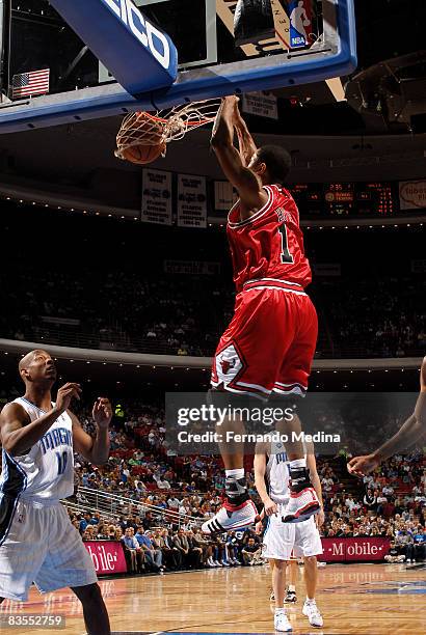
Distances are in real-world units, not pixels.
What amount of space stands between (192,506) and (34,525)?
1528 cm

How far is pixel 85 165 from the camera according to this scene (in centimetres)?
2778

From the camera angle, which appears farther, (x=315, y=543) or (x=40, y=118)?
(x=315, y=543)

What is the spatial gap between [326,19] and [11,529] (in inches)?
142

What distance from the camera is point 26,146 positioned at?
26.1 m

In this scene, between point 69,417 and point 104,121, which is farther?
point 104,121

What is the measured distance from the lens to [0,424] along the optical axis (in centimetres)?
538

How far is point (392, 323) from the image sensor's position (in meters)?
29.5

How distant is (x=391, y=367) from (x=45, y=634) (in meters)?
21.0

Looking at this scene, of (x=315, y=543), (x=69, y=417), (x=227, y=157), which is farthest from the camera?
(x=315, y=543)

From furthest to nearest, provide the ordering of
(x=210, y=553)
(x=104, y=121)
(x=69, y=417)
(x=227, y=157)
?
(x=104, y=121), (x=210, y=553), (x=69, y=417), (x=227, y=157)

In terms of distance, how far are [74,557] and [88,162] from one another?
23.5 metres

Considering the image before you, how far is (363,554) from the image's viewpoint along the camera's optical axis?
21828mm

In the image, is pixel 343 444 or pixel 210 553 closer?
pixel 210 553

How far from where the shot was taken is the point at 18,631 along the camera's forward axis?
7.62m

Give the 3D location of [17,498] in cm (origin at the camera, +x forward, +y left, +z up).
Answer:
(538, 128, -118)

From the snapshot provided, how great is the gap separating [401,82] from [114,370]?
47.1 ft

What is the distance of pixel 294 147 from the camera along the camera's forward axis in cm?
2742

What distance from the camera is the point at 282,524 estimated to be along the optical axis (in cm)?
884

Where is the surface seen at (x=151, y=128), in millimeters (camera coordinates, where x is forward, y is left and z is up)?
(5301, 398, 1219)

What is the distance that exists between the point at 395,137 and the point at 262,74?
23.3m

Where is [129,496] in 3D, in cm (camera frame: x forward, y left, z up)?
(2025, 205, -440)

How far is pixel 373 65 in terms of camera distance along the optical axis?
15703mm
